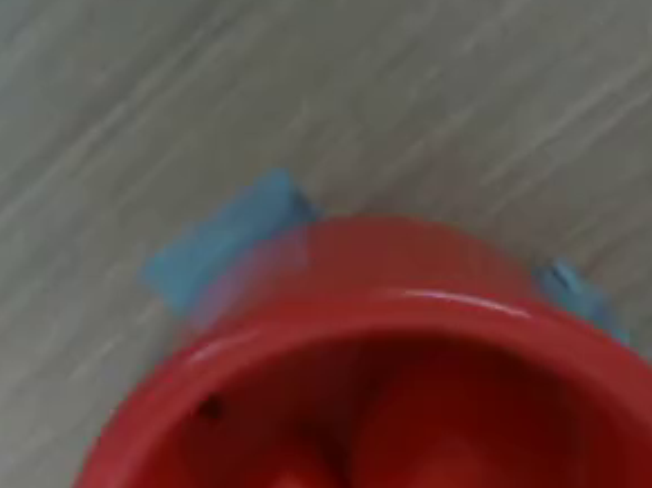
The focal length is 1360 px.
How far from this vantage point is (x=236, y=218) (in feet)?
0.829

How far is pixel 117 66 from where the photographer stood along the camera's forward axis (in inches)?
9.63

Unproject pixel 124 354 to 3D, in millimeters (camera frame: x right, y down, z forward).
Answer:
(-38, 21, 259)

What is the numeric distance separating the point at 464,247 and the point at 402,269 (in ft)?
0.127

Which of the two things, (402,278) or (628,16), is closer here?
(402,278)

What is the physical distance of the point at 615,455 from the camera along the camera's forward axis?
23.2 centimetres

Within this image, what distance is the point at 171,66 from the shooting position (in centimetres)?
24.5

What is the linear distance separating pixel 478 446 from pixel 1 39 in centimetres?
11.1

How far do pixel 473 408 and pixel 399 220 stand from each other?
0.116 ft

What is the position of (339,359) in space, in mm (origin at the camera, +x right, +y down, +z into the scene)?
(2, 21, 254)

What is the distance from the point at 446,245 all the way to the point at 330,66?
39 millimetres

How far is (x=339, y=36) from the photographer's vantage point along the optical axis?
0.245 metres

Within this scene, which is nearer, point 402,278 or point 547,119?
point 402,278

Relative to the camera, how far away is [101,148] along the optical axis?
0.249 metres

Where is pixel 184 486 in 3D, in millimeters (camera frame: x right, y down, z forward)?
(-26, 45, 252)

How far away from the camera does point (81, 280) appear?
0.838 ft

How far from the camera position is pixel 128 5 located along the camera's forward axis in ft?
0.794

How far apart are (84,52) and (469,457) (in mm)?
98

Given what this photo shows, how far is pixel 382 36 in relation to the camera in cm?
24.5
